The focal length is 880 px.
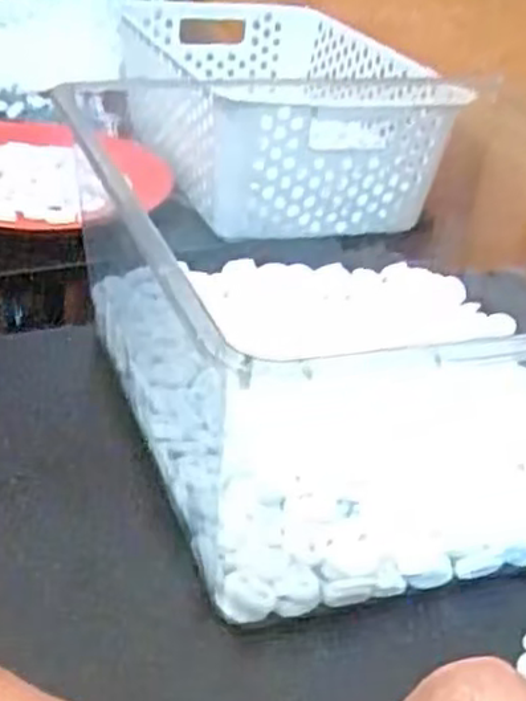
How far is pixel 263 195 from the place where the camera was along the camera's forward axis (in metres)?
0.650

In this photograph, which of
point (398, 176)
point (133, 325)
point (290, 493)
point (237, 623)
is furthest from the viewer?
point (398, 176)

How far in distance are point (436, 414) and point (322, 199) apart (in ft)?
0.884

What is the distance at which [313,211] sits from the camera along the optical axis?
2.190ft

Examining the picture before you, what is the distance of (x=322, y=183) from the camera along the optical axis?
0.648 meters

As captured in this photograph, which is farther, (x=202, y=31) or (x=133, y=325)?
(x=202, y=31)

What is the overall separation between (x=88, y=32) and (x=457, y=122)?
54.4 centimetres

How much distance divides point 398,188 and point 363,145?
6.7 cm

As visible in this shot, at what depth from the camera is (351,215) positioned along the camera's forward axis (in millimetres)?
689

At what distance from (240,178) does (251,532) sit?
1.109 ft

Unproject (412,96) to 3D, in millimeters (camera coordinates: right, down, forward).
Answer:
(103, -176, 622)

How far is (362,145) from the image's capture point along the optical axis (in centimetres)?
63.8

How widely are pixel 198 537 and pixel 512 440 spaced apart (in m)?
0.173

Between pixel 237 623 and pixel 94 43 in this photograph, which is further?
pixel 94 43

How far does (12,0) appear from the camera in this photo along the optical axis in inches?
43.23

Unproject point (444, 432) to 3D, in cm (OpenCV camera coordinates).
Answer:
(8.8, 4.0, 43.4)

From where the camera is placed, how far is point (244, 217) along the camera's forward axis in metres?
0.664

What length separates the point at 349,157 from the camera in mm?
643

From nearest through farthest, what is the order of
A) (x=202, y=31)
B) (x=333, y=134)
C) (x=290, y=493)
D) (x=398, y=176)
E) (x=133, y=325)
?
(x=290, y=493) → (x=133, y=325) → (x=333, y=134) → (x=398, y=176) → (x=202, y=31)

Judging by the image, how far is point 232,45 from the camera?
88.1cm

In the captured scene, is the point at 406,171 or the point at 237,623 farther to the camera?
the point at 406,171

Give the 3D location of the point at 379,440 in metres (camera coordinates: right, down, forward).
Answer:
(0.055, 0.043, 0.423)
